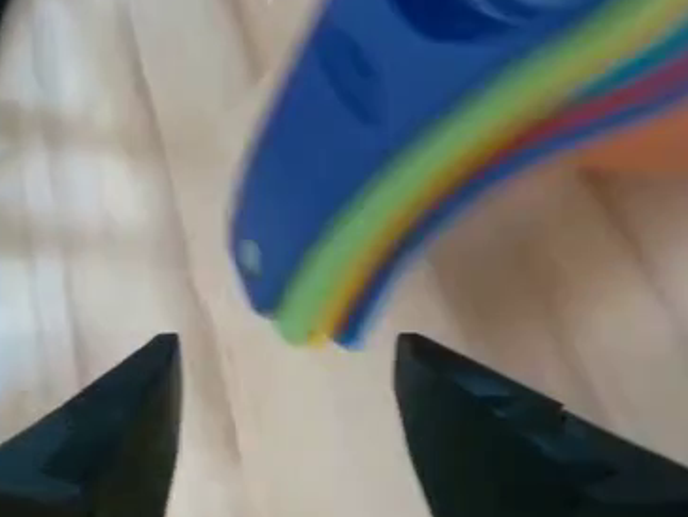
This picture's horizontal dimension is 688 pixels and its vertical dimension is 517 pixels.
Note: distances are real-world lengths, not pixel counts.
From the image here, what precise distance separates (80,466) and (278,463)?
176 millimetres

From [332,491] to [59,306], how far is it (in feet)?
0.846

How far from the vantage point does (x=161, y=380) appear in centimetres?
8.0

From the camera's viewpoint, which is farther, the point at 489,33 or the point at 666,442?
the point at 666,442

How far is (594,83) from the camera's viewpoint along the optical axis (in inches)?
3.52

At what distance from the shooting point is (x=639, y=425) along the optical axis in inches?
5.77

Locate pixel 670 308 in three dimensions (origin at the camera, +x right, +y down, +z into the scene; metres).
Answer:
(0.069, 0.011, 0.145)

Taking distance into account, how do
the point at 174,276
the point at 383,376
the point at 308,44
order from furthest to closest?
the point at 174,276 > the point at 383,376 > the point at 308,44

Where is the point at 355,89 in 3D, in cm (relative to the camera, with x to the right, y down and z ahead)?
(0.2, -3.1, 11.3)

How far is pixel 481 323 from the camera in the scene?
6.87 inches

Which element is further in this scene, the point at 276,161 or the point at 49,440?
the point at 276,161

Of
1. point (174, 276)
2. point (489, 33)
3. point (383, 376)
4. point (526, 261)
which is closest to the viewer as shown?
point (489, 33)

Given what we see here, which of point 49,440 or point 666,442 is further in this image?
point 666,442

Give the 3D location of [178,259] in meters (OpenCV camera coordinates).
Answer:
(-0.080, 0.000, 0.284)

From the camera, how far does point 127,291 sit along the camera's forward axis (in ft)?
1.039

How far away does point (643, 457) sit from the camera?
7.1 cm

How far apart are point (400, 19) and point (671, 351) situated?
92 mm

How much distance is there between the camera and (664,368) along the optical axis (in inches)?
5.69

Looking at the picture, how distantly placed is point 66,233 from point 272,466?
242 millimetres

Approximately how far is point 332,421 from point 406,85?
0.133m

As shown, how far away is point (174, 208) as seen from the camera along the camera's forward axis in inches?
11.40

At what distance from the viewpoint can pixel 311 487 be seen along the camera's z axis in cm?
21.2

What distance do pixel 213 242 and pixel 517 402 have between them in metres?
0.199
